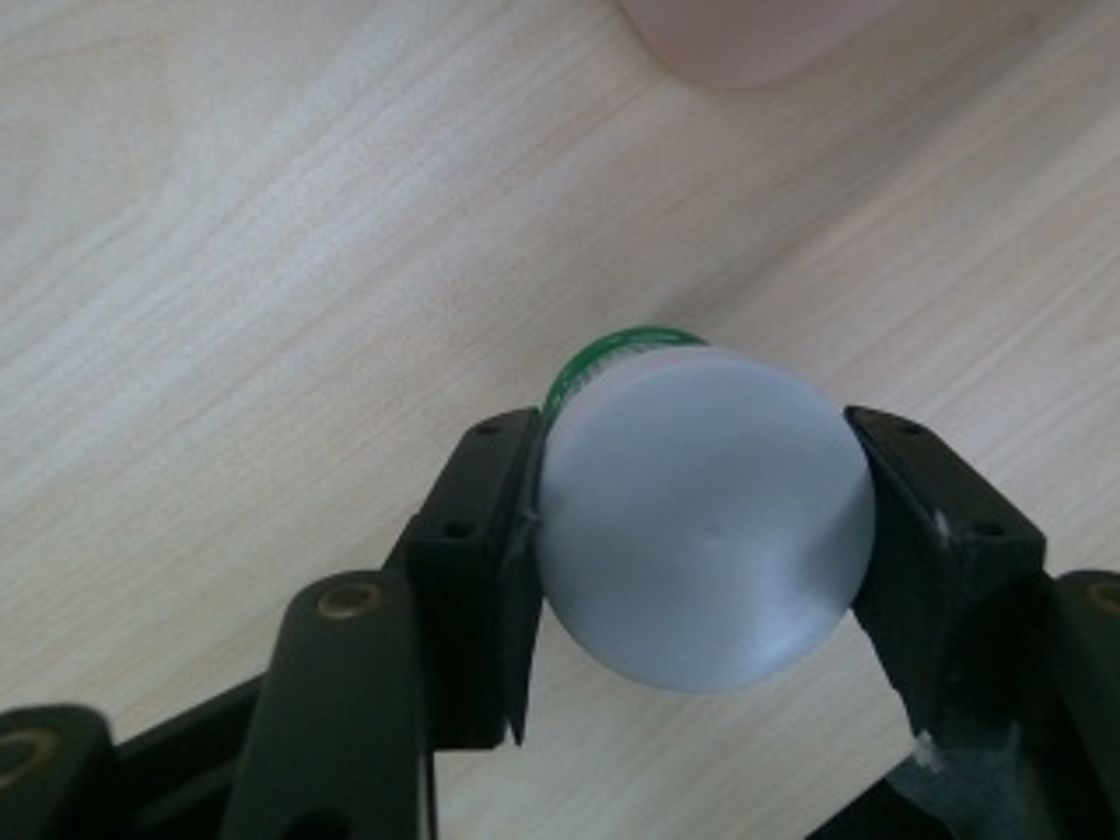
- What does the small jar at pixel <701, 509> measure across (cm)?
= 3.9
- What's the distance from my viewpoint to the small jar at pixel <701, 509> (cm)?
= 8.4
